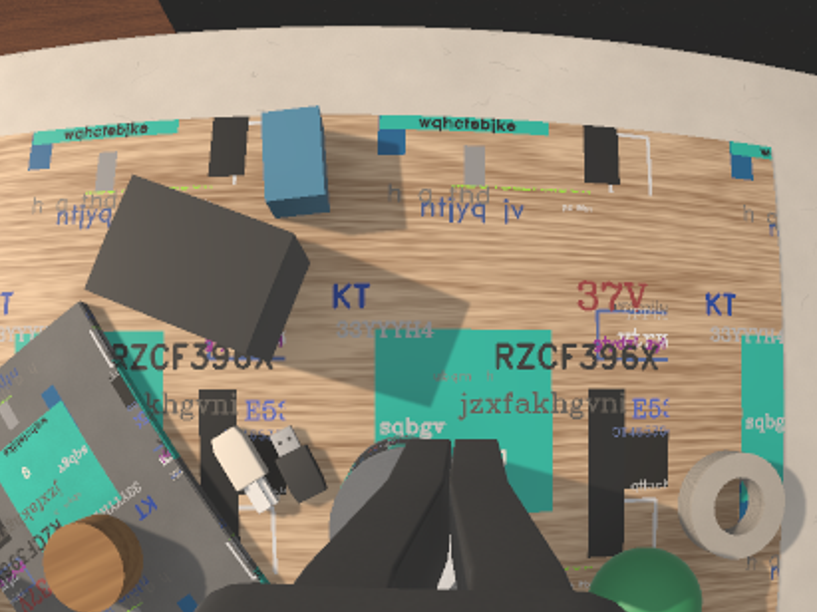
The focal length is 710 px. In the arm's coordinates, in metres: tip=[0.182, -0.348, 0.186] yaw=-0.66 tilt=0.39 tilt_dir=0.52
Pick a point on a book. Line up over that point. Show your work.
Book: at (76, 463)
Spot straight below the gripper: (417, 434)
Gap right in the picture ≈ -0.181 m
Gap up in the picture ≈ -0.016 m
Picture right, in the arm's axes = (cos(yaw), sin(yaw)) = (cos(-0.66), sin(-0.66)) = (0.790, -0.613)
Picture up, in the arm's axes = (-sin(yaw), cos(yaw)) = (0.613, 0.790)
Move = gap right * picture right + gap up * picture up = -0.181 * (0.790, -0.613) + (-0.016) * (0.613, 0.790) = (-0.153, 0.098) m
New position = tip + move = (0.182, -0.348) + (-0.153, 0.098) = (0.029, -0.250) m
Distance to move = sqrt((-0.153)^2 + 0.098^2) = 0.182 m
Lined up to begin with (within 0.02 m)? 0.182 >= 0.02, so no
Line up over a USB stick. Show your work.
USB stick: at (297, 465)
Spot straight below the gripper: (417, 434)
Gap right in the picture ≈ -0.061 m
Gap up in the picture ≈ -0.016 m
Picture right, in the arm's axes = (cos(yaw), sin(yaw)) = (cos(-0.66), sin(-0.66)) = (0.790, -0.613)
Picture up, in the arm's axes = (-sin(yaw), cos(yaw)) = (0.613, 0.790)
Move = gap right * picture right + gap up * picture up = -0.061 * (0.790, -0.613) + (-0.016) * (0.613, 0.790) = (-0.058, 0.025) m
New position = tip + move = (0.182, -0.348) + (-0.058, 0.025) = (0.124, -0.323) m
Distance to move = sqrt((-0.058)^2 + 0.025^2) = 0.063 m
Lined up to begin with (within 0.02 m)? 0.063 >= 0.02, so no
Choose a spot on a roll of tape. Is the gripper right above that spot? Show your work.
Roll of tape: at (754, 517)
Spot straight below the gripper: (417, 434)
Gap right in the picture ≈ 0.185 m
Gap up in the picture ≈ -0.049 m
Picture right, in the arm's axes = (cos(yaw), sin(yaw)) = (cos(-0.66), sin(-0.66)) = (0.790, -0.613)
Picture up, in the arm's axes = (-sin(yaw), cos(yaw)) = (0.613, 0.790)
Move = gap right * picture right + gap up * picture up = 0.185 * (0.790, -0.613) + (-0.049) * (0.613, 0.790) = (0.116, -0.152) m
New position = tip + move = (0.182, -0.348) + (0.116, -0.152) = (0.298, -0.500) m
Distance to move = sqrt(0.116^2 + (-0.152)^2) = 0.191 m
Lined up (within 0.02 m)? 0.191 >= 0.02, so no
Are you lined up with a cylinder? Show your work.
Cylinder: at (92, 563)
Spot straight below the gripper: (417, 434)
Gap right in the picture ≈ -0.162 m
Gap up in the picture ≈ -0.061 m
Picture right, in the arm's axes = (cos(yaw), sin(yaw)) = (cos(-0.66), sin(-0.66)) = (0.790, -0.613)
Picture up, in the arm's axes = (-sin(yaw), cos(yaw)) = (0.613, 0.790)
Move = gap right * picture right + gap up * picture up = -0.162 * (0.790, -0.613) + (-0.061) * (0.613, 0.790) = (-0.165, 0.051) m
New position = tip + move = (0.182, -0.348) + (-0.165, 0.051) = (0.017, -0.297) m
Distance to move = sqrt((-0.165)^2 + 0.051^2) = 0.173 m
Lined up (within 0.02 m)? 0.173 >= 0.02, so no
